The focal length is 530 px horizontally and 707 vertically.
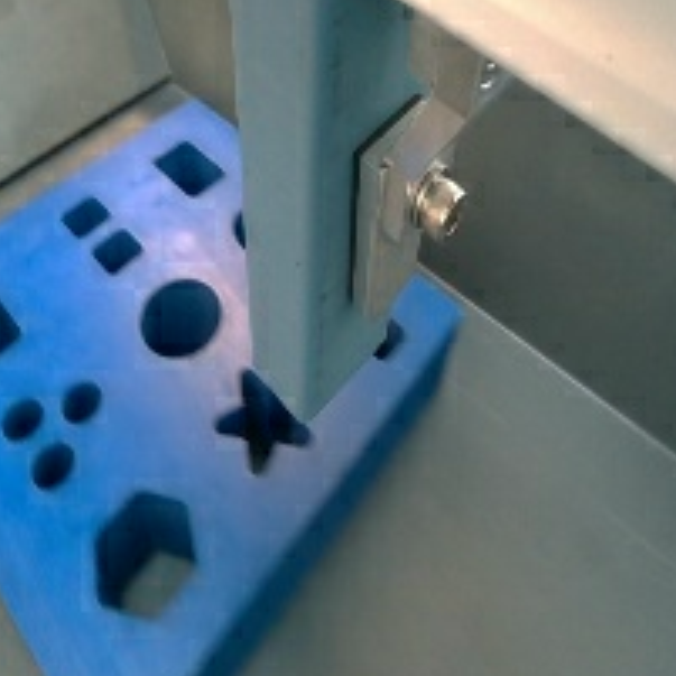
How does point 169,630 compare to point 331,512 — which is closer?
point 169,630

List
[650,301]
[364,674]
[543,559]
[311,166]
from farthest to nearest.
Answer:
1. [650,301]
2. [543,559]
3. [364,674]
4. [311,166]

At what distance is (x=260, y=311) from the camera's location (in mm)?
146

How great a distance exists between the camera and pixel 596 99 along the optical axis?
0.07 m

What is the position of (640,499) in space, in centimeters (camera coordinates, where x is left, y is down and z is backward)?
(-17.1, 6.8, -30.2)

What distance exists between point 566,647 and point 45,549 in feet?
0.79

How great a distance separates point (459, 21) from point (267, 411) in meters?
0.21

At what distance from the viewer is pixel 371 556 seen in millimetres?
270

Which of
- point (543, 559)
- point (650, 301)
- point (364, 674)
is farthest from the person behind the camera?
point (650, 301)

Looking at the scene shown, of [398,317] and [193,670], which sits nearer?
[193,670]

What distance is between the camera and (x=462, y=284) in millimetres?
367

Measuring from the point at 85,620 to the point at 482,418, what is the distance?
0.743ft

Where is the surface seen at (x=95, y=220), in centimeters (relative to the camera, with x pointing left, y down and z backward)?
(15.1, -5.5, -32.0)

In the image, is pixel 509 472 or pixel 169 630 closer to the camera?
pixel 169 630

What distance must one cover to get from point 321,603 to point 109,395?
12.8cm

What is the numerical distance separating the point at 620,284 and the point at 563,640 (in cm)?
15.2

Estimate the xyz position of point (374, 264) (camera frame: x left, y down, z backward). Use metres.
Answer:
(-0.009, -0.014, -0.129)

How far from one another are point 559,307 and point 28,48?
41.8cm

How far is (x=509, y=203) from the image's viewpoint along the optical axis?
0.33 metres

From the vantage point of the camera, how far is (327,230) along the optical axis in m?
0.12

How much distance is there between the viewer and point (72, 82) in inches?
16.46

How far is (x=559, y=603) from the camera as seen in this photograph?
267 mm

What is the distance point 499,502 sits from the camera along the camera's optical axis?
29.3 cm
